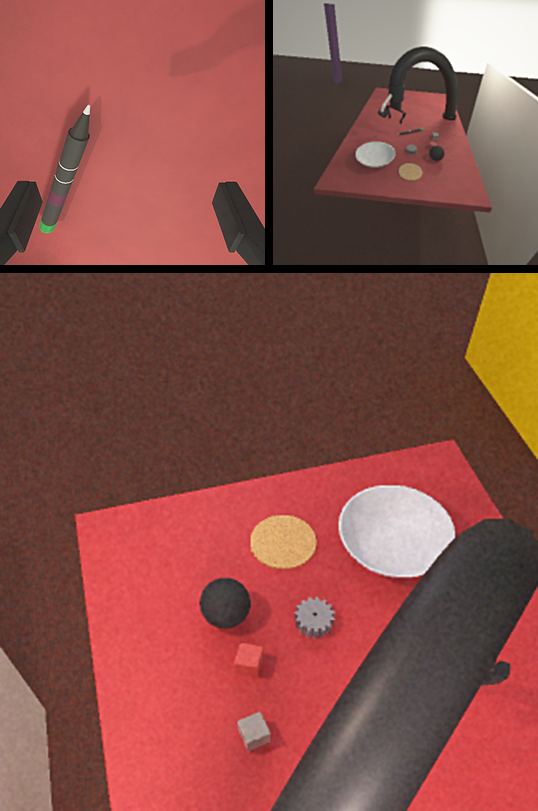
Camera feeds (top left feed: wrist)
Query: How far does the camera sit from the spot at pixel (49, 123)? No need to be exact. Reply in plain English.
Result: It's about 16cm away.
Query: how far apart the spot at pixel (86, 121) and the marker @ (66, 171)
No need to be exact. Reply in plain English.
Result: About 5cm, straight-line.
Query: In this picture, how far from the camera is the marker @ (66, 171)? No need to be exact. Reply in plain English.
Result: Estimated at 17cm.
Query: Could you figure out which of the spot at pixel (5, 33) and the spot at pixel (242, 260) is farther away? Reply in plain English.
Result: It's the spot at pixel (242, 260).
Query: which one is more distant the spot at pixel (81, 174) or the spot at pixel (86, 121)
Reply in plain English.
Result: My answer is the spot at pixel (81, 174).
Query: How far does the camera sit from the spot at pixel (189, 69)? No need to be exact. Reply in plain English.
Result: The camera is 14cm from the spot at pixel (189, 69).
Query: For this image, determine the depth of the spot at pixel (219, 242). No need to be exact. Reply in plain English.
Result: Depth: 25cm.
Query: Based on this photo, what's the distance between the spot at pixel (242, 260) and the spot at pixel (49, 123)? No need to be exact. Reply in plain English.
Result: I'd say 27cm.
